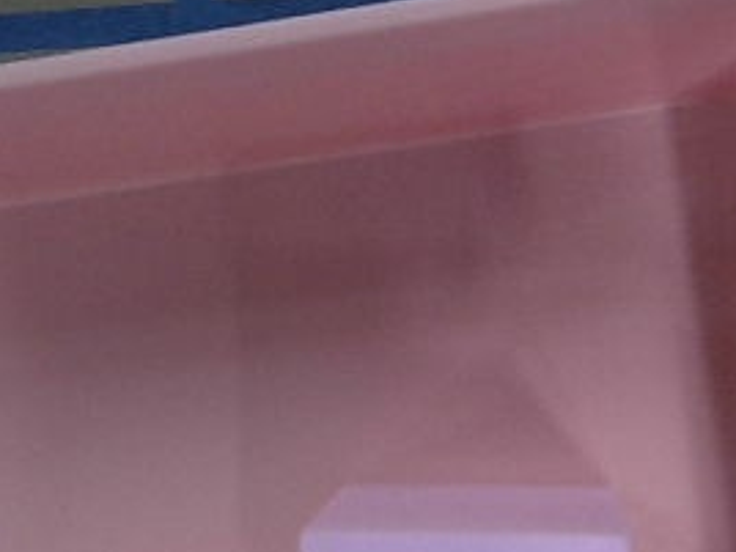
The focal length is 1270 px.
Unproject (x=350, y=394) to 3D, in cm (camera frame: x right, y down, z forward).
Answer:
(-0.4, 2.9, 31.3)

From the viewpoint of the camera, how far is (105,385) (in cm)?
32.0

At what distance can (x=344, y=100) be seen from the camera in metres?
0.259

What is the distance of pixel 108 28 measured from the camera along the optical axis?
32.5 cm

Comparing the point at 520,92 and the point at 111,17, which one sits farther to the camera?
the point at 111,17

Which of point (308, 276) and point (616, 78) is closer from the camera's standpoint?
point (616, 78)

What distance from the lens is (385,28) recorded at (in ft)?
0.687

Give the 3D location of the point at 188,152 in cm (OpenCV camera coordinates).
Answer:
(-4.1, -2.9, 29.3)

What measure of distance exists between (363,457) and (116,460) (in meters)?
0.061

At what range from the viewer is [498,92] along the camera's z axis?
10.54 inches

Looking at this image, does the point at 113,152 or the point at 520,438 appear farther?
the point at 520,438

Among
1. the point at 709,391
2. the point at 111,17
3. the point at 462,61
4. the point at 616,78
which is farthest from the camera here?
the point at 111,17

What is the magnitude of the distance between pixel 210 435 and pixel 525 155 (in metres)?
0.103

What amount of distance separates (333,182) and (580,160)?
0.061 m

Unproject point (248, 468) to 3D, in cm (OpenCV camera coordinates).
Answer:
(-2.9, 4.7, 31.5)

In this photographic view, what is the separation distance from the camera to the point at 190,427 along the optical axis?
31.7cm

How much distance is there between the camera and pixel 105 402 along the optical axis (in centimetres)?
31.9

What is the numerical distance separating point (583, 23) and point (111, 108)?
91 mm

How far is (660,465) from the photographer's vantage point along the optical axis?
11.93 inches

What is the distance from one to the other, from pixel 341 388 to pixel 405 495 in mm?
32

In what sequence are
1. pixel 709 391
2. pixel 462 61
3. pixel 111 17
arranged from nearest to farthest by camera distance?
1. pixel 462 61
2. pixel 709 391
3. pixel 111 17

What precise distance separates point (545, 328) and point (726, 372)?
44 mm

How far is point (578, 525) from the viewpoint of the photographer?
0.842ft
